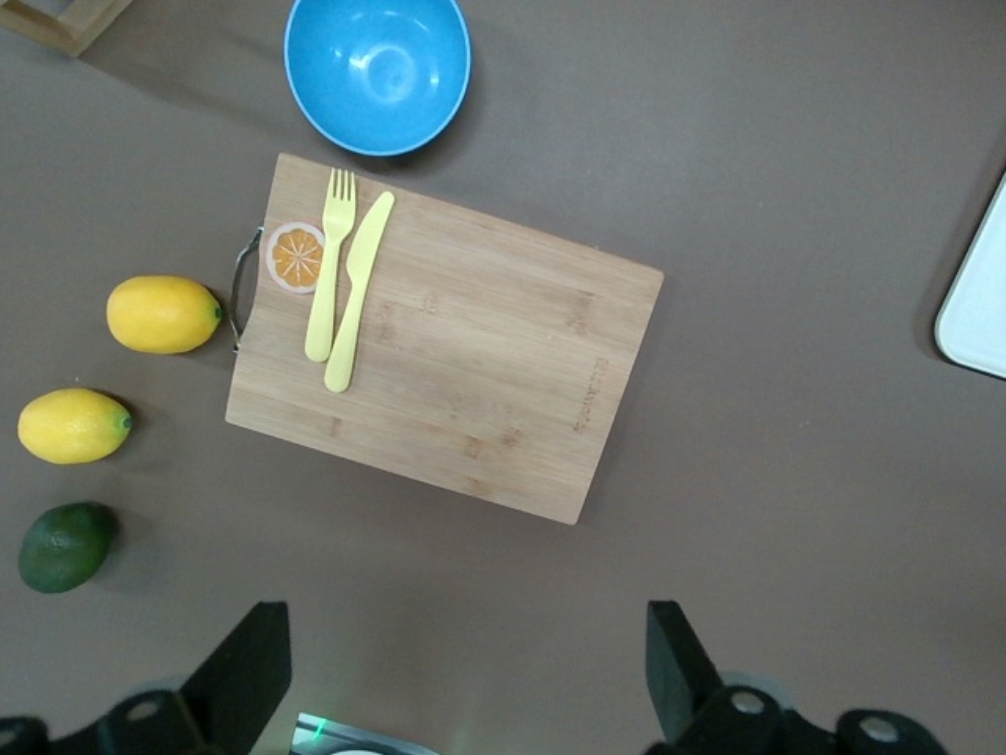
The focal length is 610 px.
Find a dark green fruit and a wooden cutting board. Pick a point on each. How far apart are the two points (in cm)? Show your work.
Dark green fruit: pixel (68, 541), depth ~ 52.7 cm
Wooden cutting board: pixel (500, 331), depth ~ 51.6 cm
Offset across the image ~ 41.9 cm
Depth offset = 52.7 - 51.6 = 1.1 cm
Distance = sqrt(offset across the image**2 + depth offset**2) = sqrt(41.9**2 + 1.1**2) = 41.9 cm
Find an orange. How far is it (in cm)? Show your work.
Location: (294, 247)
Edge pixels: (288, 289), (299, 222)
Apparent size = sqrt((299 - 288)**2 + (289 - 222)**2) = 68 px
Real size ~ 5.6 cm
Depth = focal length * real size / apparent size = 610 * 5.6 / 68 = 50.2 cm
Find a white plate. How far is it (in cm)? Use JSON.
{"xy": [972, 315], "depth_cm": 51.2}
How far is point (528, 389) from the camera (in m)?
0.53
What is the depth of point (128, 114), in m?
0.50
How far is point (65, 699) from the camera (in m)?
0.62
